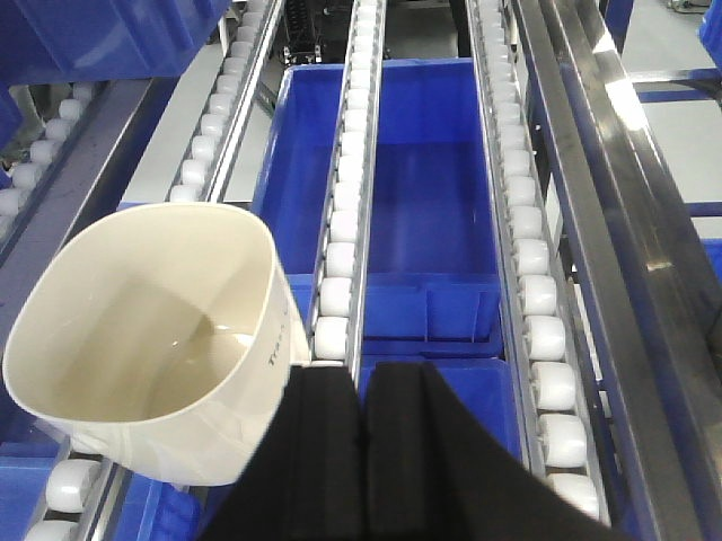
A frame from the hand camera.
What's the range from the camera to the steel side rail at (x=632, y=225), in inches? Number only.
16.7
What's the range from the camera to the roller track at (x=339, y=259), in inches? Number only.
17.6
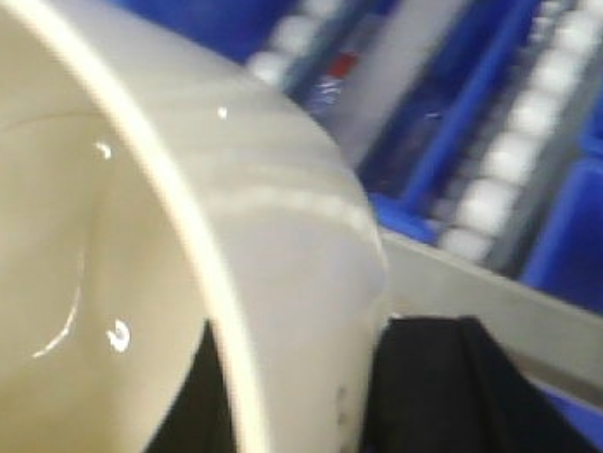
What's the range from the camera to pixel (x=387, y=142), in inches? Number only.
20.1
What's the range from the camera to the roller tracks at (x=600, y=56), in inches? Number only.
21.0
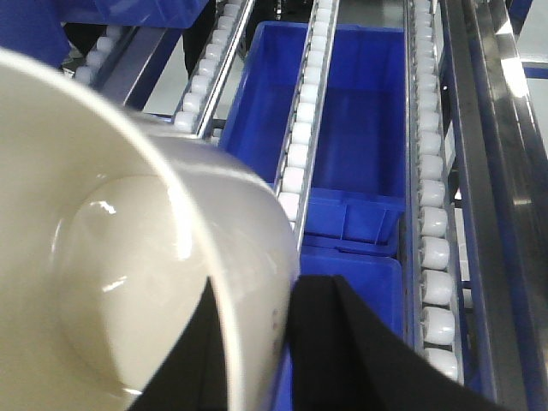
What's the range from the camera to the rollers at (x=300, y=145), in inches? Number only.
20.0
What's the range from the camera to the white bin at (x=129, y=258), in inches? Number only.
6.7
